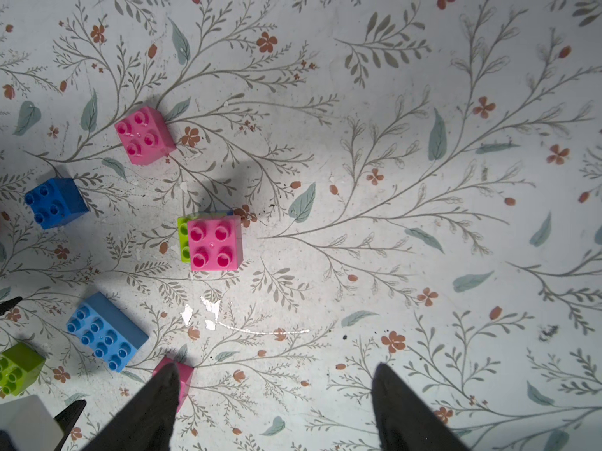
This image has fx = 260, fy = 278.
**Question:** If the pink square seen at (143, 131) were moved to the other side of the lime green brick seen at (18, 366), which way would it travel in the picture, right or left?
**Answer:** Left.

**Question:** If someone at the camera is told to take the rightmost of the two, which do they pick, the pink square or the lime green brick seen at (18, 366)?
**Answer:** The pink square.

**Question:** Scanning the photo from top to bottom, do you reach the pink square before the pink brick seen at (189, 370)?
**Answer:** Yes.

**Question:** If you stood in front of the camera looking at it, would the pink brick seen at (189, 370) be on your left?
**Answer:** No.

